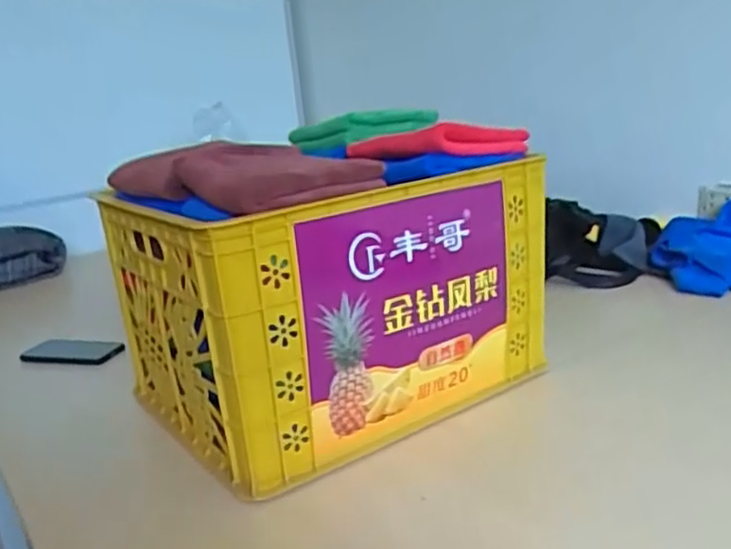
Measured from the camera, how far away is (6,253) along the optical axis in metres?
1.853

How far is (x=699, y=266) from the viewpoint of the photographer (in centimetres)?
124.4

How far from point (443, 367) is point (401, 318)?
0.349 feet

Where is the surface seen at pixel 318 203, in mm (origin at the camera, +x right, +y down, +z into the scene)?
(-47, -69, 667)

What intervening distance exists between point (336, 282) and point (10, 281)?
1475 mm

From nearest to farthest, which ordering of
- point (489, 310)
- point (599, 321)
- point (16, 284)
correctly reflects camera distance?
point (489, 310) → point (599, 321) → point (16, 284)

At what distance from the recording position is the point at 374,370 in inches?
29.06

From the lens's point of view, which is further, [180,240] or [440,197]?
[440,197]

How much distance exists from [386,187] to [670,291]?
2.555 ft

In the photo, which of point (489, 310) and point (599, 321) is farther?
point (599, 321)

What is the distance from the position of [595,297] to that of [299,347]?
0.806 m

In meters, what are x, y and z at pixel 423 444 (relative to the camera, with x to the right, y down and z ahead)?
(0.067, 0.196, 0.783)

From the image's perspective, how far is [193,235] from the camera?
63.0 centimetres

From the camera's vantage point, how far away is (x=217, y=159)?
78.0cm

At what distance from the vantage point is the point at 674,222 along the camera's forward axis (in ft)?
4.534

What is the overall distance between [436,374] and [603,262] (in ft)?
2.464

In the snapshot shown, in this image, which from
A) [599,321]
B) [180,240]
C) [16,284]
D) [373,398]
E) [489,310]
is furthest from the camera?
[16,284]

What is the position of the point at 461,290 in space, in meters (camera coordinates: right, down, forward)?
(0.112, 0.018, 0.797)

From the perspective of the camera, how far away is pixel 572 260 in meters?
1.438

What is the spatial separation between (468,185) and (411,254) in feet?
0.404

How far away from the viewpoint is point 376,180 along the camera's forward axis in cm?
73.0

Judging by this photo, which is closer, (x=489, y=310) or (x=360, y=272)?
(x=360, y=272)

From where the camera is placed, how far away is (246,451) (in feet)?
2.257
